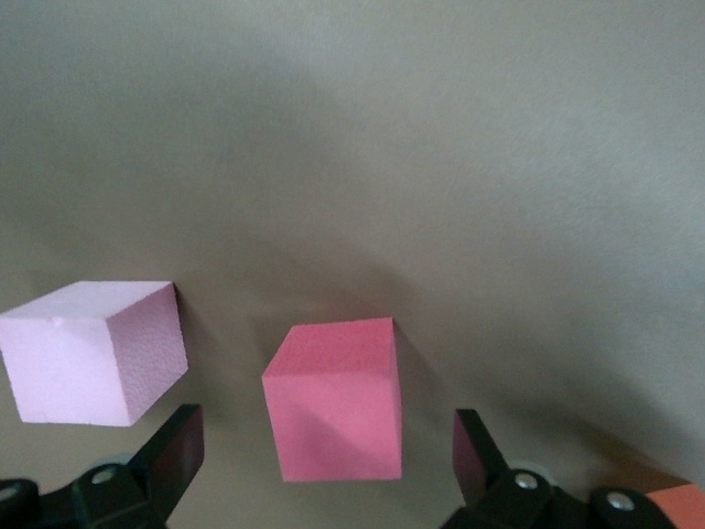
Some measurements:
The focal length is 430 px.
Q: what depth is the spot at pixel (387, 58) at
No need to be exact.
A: Its depth is about 21 cm.
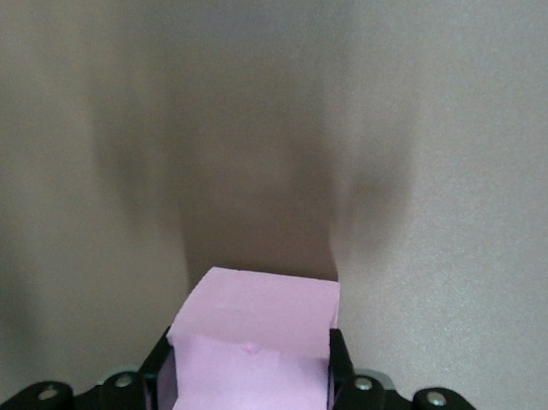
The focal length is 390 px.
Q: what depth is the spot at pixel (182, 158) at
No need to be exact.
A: Its depth is about 19 cm.
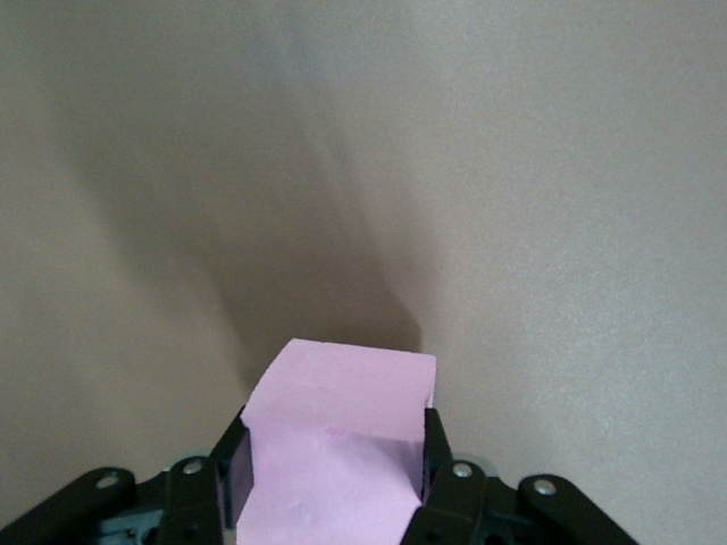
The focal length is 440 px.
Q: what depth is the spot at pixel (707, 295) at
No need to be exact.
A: Its depth is about 17 cm.
